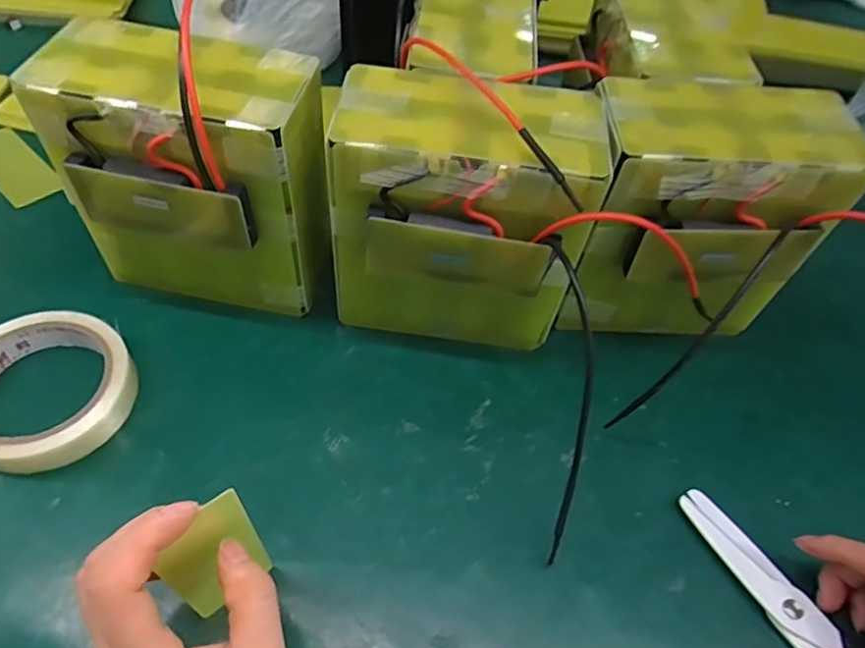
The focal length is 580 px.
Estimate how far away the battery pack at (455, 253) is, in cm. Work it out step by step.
Endpoints: (326, 173), (611, 173)
Physical size ~ 17.2 cm
Apparent size = 611 - 326 = 285 px
Distance from the camera = focal length * physical size / apparent size = 580 * 17.2 / 285 = 35.0 cm
